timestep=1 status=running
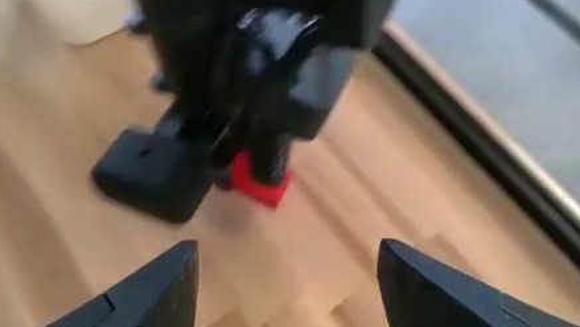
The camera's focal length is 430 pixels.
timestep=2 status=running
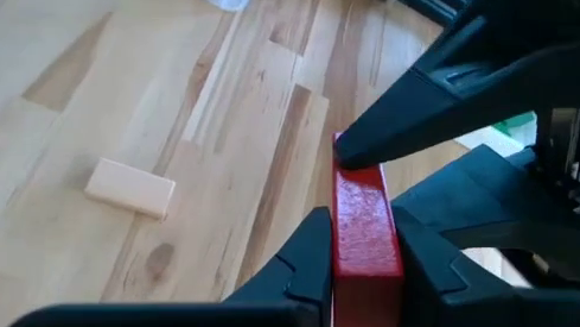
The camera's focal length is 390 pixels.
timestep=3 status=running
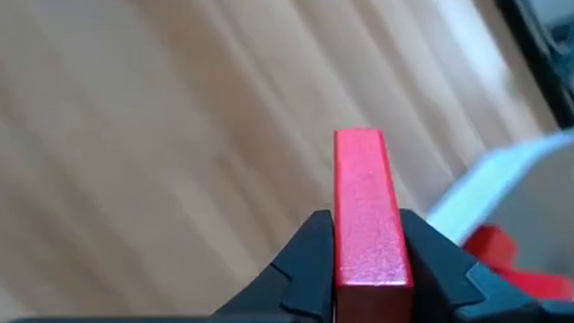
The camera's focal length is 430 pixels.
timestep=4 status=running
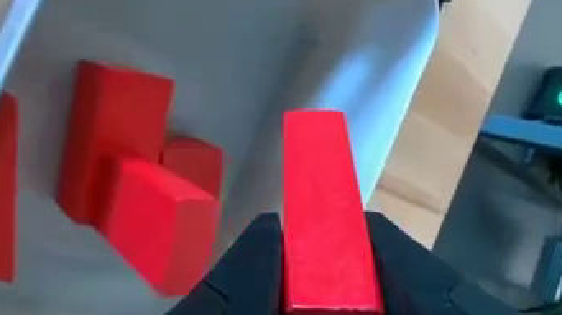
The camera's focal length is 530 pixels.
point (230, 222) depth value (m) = 0.272
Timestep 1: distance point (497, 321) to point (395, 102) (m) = 0.354
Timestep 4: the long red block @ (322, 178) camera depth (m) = 0.103
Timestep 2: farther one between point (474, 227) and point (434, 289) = point (474, 227)
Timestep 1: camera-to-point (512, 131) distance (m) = 1.445
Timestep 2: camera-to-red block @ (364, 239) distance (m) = 0.085
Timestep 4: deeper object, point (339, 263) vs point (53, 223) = point (53, 223)
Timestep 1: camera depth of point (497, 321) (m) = 0.067
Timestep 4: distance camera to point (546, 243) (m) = 2.113
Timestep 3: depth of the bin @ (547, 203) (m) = 0.352
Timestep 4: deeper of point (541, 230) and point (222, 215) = point (541, 230)
